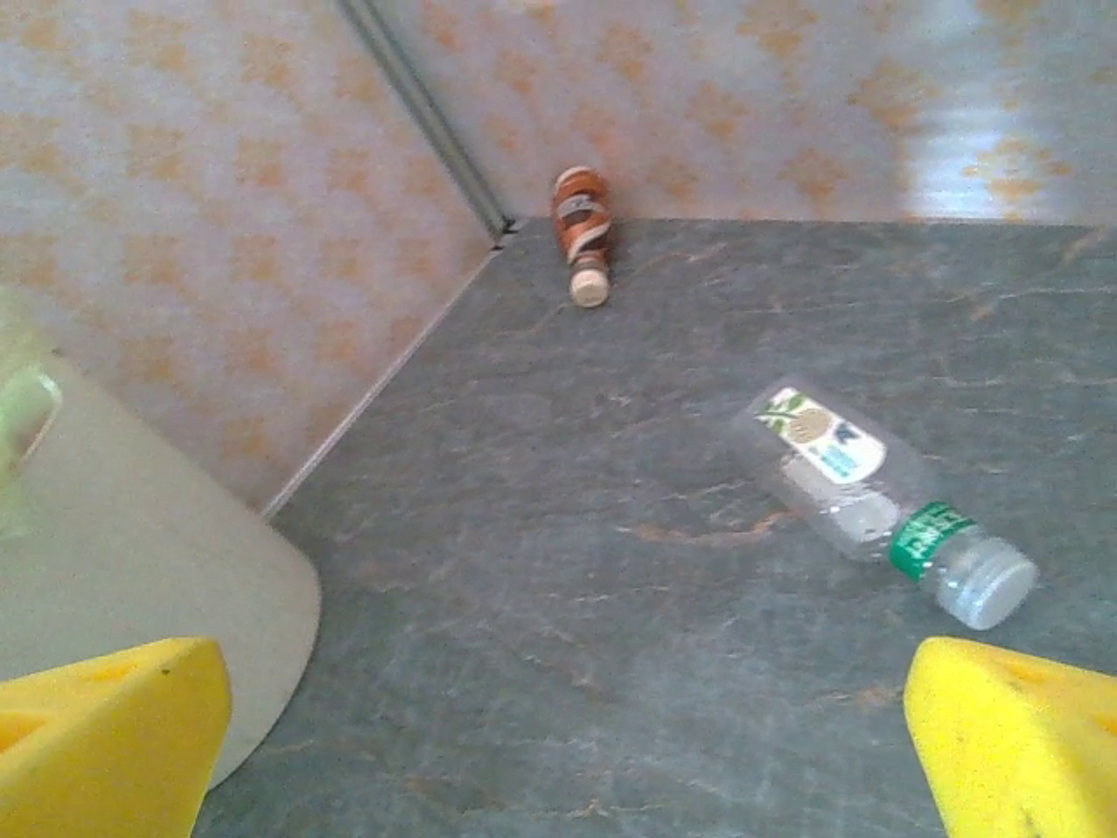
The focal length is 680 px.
With fake shallow focus locked on the nearest part of the scene, which of the green cap @ (931,540) or the brown-orange bottle @ (580,229) would look softer?
Answer:
The brown-orange bottle
If a person has spotted the green cap @ (931,540), is looking leftward in the picture the right advice for finding the brown-orange bottle @ (580,229)?
Answer:
Yes
If depth is the z coordinate along the optical axis, pointing away from the lens, is the depth of the green cap @ (931,540) lower than that of the brown-orange bottle @ (580,229)?
Answer:
Yes
Would it be wrong to deny that the brown-orange bottle @ (580,229) is to the right of the green cap @ (931,540), from the camera's perspective?
Answer:
No
